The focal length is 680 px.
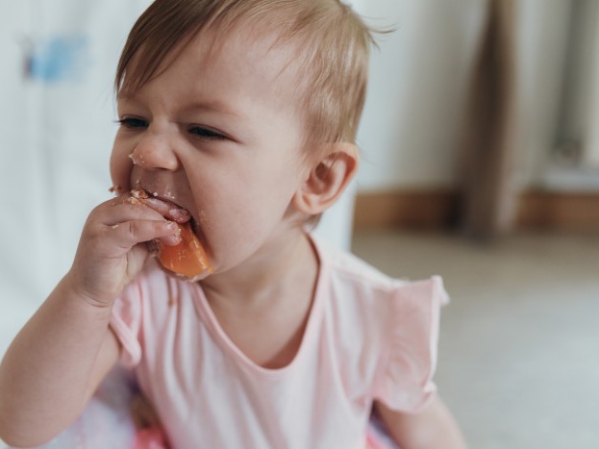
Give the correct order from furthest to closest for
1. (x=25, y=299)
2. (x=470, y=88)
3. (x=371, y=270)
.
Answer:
(x=470, y=88) → (x=25, y=299) → (x=371, y=270)

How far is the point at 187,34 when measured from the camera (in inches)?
19.6

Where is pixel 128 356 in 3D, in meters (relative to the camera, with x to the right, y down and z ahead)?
(-0.15, 0.12, 0.61)

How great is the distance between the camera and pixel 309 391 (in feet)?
2.09

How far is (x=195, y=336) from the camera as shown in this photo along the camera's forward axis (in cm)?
63

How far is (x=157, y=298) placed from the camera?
0.62 metres

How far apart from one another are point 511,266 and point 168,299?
1112 mm

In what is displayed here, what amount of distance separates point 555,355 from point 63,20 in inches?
36.2

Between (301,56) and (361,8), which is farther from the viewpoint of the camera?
(361,8)

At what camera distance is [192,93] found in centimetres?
50

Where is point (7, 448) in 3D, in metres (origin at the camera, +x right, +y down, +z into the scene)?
(-0.26, 0.20, 0.60)

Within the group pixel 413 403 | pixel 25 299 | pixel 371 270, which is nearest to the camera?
pixel 413 403

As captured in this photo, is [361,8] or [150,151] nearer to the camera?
[150,151]

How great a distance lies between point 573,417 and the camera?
952 millimetres

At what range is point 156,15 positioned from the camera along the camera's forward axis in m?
0.52

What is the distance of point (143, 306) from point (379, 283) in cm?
23

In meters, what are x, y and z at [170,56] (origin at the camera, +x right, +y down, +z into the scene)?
(-0.10, -0.12, 0.50)

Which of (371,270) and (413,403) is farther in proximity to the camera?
(371,270)

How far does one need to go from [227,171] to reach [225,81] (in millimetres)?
67

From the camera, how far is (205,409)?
623mm

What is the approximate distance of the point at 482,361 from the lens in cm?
109

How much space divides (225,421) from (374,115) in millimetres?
1189

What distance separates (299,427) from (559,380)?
59cm
